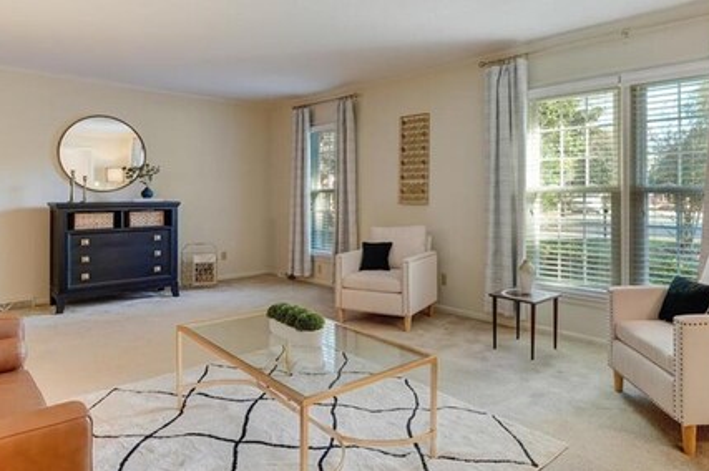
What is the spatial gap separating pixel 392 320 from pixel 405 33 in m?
2.42

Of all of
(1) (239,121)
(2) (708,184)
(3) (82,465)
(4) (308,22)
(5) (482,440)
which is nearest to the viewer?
(3) (82,465)

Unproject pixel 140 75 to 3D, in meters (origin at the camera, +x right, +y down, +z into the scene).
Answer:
(-2.14, -1.63, 5.11)

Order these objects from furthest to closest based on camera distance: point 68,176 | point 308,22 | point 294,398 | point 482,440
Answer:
point 68,176 > point 308,22 > point 482,440 > point 294,398

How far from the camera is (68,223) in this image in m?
4.97

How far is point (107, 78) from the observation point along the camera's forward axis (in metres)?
5.31

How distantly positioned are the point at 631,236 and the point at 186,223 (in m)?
4.95

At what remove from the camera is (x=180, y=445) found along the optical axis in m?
2.32

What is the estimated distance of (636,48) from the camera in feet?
10.3

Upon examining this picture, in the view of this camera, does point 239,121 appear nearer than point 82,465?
No

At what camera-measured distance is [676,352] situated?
202 cm

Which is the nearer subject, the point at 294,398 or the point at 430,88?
the point at 294,398

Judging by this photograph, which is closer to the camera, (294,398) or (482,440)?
(294,398)

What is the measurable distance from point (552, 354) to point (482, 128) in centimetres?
194

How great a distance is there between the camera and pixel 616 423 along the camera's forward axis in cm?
234

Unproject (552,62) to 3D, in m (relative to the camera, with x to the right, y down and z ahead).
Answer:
(1.57, -1.38, 3.63)

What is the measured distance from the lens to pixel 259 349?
2386 mm

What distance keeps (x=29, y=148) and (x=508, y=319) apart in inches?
192

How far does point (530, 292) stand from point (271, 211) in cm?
427

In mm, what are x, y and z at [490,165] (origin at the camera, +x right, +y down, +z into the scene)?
(1142, -593, 3956)

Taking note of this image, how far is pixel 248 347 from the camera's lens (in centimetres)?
242

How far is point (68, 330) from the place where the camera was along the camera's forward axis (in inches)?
169

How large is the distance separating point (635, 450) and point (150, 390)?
2485mm
